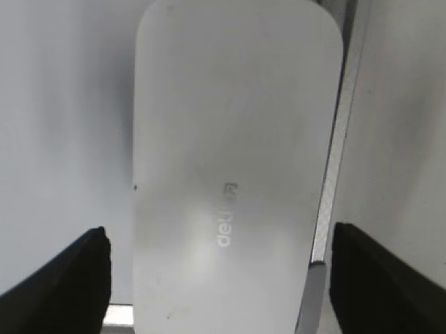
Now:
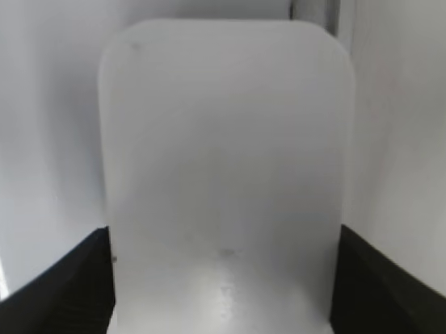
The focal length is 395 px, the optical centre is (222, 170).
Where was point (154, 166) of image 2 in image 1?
out of view
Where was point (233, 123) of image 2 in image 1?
out of view
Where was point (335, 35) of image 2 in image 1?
out of view
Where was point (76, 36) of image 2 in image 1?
out of view
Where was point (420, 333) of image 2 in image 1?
on the gripper
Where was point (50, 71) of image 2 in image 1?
out of view
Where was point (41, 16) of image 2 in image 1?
out of view
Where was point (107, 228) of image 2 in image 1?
on the gripper
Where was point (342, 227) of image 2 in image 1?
on the gripper
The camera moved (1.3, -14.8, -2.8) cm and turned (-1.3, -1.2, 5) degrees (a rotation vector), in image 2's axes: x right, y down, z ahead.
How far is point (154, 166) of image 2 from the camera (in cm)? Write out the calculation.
In image 1: out of view, so can't triangulate
Depth ≈ 9.8 cm
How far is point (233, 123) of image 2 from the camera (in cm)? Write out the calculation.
In image 1: out of view, so can't triangulate
Depth ≈ 9.5 cm
